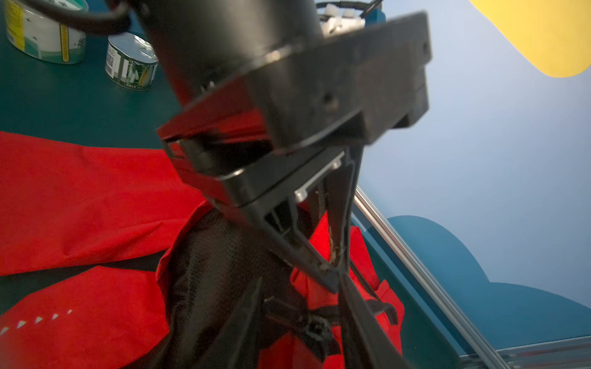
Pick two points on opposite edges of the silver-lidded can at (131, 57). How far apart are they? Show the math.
Physical span ~ 9.5 cm
Opposite edges: (129, 88), (134, 35)
Apparent span = sqrt((134 - 129)**2 + (88 - 35)**2) = 53 px
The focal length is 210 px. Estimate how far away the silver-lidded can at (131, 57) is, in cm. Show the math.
Distance = focal length * physical span / apparent span = 210 * 9.5 / 53 = 37.6 cm
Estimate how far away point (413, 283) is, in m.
0.577
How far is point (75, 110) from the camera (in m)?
0.312
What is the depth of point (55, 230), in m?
0.211
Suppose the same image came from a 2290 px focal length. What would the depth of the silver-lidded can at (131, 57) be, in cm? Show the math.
Distance = focal length * physical span / apparent span = 2290 * 9.5 / 53 = 410.5 cm
